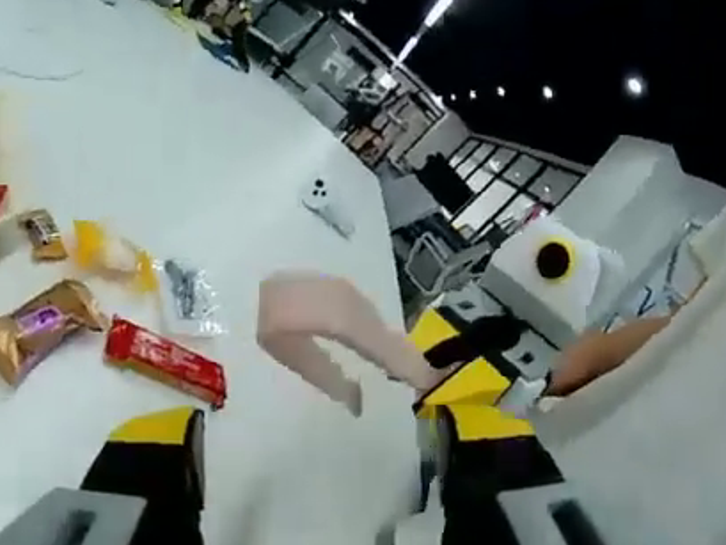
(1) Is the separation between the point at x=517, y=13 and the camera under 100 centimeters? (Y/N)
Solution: N
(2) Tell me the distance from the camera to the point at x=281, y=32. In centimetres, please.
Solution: 525.7
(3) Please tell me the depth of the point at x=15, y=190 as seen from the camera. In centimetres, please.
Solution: 17.5
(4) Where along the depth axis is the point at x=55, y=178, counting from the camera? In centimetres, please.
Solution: 21.7
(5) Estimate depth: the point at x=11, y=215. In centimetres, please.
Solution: 13.9
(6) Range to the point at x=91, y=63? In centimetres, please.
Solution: 36.5
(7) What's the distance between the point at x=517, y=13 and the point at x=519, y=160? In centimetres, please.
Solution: 272.7
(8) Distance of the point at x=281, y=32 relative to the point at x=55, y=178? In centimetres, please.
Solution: 648.3
